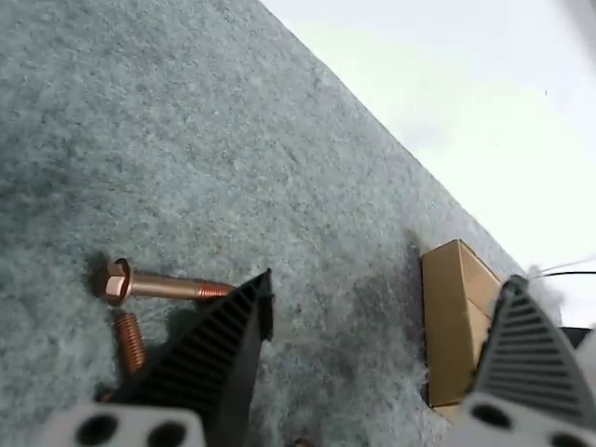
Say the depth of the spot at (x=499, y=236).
627 mm
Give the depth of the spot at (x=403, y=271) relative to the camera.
380 mm
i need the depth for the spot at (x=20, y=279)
159 mm
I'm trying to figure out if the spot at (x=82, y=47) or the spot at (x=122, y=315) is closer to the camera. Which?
the spot at (x=122, y=315)
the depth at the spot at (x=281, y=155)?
319 mm
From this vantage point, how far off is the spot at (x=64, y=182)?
188 mm
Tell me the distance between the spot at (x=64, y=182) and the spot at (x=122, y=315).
65 mm
